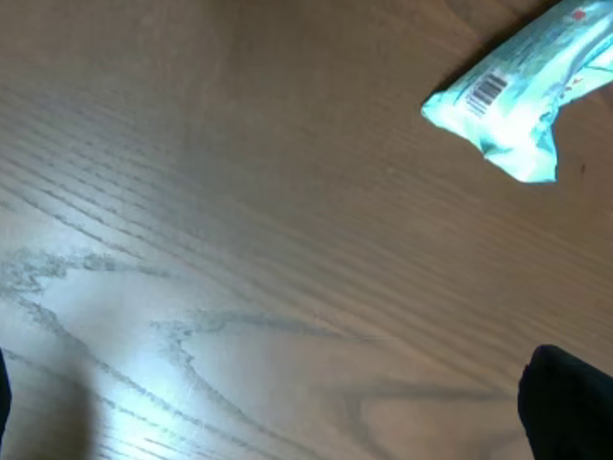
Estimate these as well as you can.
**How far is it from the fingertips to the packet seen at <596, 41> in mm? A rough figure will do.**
251 mm

